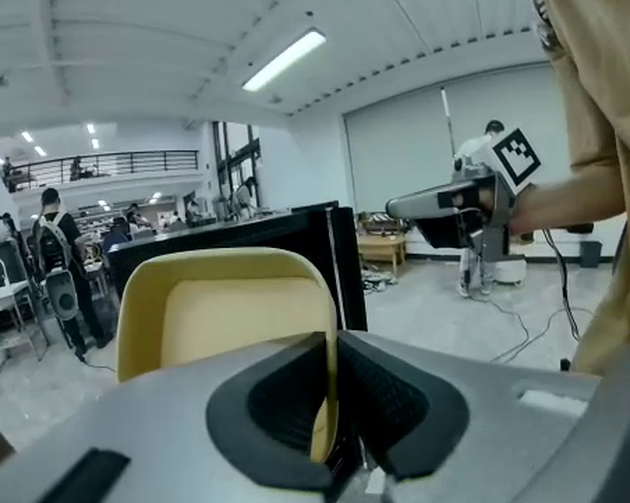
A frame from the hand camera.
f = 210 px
In this picture, how far from the camera is pixel <297, 88>?
A) 3.17 meters
B) 1.65 meters

A) 3.17 meters

Distance of pixel <377, 227> from the lens?
A) 1.86 meters
B) 7.37 meters
C) 3.71 meters

C) 3.71 meters

What's the distance to pixel <321, 114> from the camera position?
A) 7.59 meters
B) 1.97 meters
C) 14.91 meters
D) 3.86 meters

D) 3.86 meters

How far back from the lens is pixel <385, 146>?
A) 1.10 meters
B) 3.55 meters
C) 1.98 meters

B) 3.55 meters

